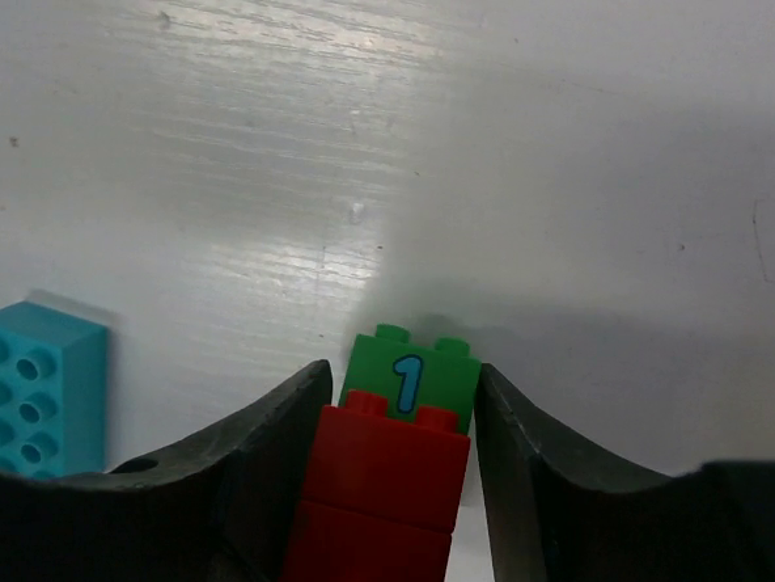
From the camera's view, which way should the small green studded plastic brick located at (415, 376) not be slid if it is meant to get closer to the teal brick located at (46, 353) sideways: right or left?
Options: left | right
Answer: right
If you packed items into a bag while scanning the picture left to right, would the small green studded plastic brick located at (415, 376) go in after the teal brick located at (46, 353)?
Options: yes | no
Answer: yes
